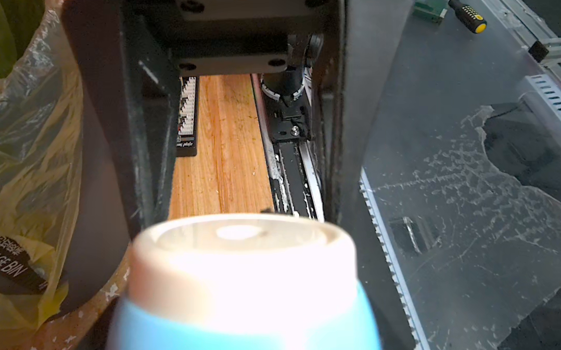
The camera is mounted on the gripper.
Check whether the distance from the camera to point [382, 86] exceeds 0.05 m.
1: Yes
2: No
1

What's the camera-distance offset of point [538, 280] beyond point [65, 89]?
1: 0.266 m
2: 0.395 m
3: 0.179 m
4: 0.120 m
1

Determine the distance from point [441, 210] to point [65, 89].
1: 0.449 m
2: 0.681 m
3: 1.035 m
1

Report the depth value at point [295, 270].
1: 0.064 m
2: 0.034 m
1

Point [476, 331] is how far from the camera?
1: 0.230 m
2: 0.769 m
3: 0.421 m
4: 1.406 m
3

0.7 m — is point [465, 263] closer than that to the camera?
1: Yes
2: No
1

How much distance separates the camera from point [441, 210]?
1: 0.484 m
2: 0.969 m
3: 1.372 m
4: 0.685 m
1

